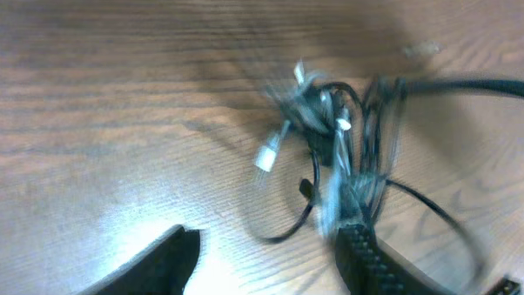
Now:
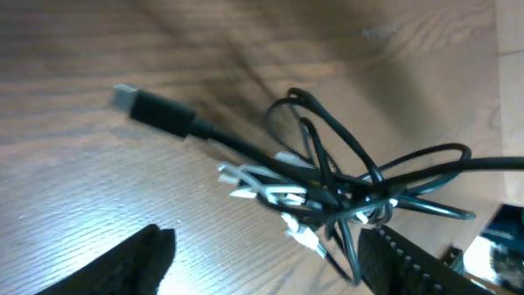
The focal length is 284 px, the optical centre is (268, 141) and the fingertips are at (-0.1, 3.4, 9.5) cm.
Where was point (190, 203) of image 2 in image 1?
[239, 189]
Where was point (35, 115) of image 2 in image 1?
[135, 108]
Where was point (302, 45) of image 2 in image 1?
[339, 60]
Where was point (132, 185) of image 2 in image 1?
[196, 169]
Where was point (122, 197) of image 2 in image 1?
[187, 177]
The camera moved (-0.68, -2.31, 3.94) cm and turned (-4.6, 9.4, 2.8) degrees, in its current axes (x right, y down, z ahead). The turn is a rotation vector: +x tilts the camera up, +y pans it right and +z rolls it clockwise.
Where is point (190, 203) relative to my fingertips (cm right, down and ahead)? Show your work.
In image 1: (239, 189)
Lens distortion: small
With the camera's turn undone = (239, 189) rotated by (4.6, -9.4, -2.8) degrees = (193, 169)
Shift in y = 169 - 203 = -34 px
Pixels from centre = 169 - 141 = 28 px
Depth = (focal length * move down - pixels from centre * move ahead) / shift = (284 * (-2.31) - 28 * 3.94) / (-34) = (-656.04 - 110.32) / (-34) = -766.36 / (-34) = 22.5 cm
Right of the camera = (x - centre x) * depth / focal length = (190 - 268) * 22.5 / 284 = -6.2 cm
Down from the camera = (y - centre y) * depth / focal length = (203 - 141) * 22.5 / 284 = 4.9 cm
Offset = (right, down, depth) - fingertips = (-6.2, 4.9, 22.5) - (-0.1, 3.4, 9.5) = (-6.1, 1.5, 13.0) cm
If I closed now, would that point be between the fingertips? no
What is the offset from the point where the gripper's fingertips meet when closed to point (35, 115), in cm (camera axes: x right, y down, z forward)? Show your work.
In image 1: (135, 108)
Lens distortion: small, but there's too little parallax to triangulate reliably
Estimated depth: about 17.0 cm
Right of the camera: about -14.2 cm
Down from the camera: about -1.6 cm
Offset = (right, down, depth) - fingertips = (-14.2, -1.6, 17.0) - (-0.1, 3.4, 9.5) = (-14.1, -5.0, 7.5) cm
If I closed now, would that point be between the fingertips? no
